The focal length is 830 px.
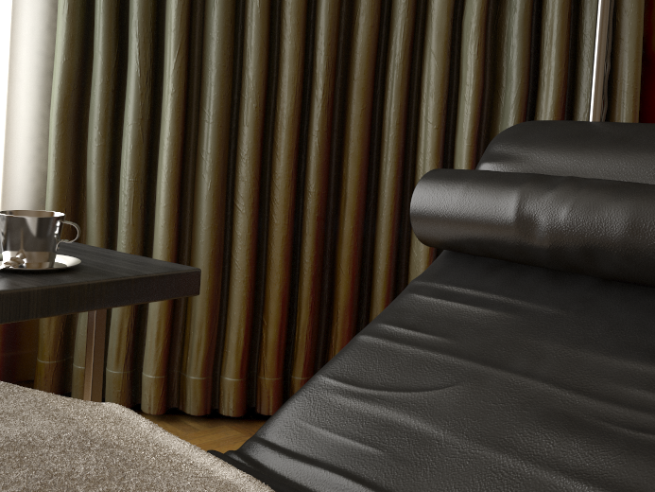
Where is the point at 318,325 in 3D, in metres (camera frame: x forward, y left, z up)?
(2.29, 0.02, -0.21)

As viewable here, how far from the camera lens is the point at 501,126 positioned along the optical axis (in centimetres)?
212

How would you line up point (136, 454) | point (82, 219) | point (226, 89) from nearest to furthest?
point (136, 454) < point (226, 89) < point (82, 219)

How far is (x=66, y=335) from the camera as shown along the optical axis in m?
2.23

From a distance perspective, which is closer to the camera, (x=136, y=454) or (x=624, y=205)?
(x=136, y=454)

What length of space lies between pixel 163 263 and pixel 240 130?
81 centimetres

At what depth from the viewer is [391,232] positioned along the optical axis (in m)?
2.20

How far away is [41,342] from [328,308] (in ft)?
2.49

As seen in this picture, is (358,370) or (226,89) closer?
(358,370)

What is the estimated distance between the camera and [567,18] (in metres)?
2.06

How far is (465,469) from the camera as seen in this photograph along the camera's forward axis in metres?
0.98

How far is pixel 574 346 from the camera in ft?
3.60

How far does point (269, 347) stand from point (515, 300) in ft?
3.50

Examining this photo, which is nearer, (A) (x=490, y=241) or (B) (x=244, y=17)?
(A) (x=490, y=241)

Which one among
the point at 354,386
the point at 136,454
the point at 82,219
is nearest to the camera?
the point at 136,454

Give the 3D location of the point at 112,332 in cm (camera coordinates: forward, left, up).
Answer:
(216, 55, -22)

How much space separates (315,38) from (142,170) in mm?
558

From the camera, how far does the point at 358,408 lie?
113cm

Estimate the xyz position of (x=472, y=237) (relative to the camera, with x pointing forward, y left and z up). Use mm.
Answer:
(1258, -217, 14)

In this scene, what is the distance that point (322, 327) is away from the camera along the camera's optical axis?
2294mm

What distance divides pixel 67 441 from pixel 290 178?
1480mm

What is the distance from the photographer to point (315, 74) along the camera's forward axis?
2.12 meters

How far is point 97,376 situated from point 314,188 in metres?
0.81
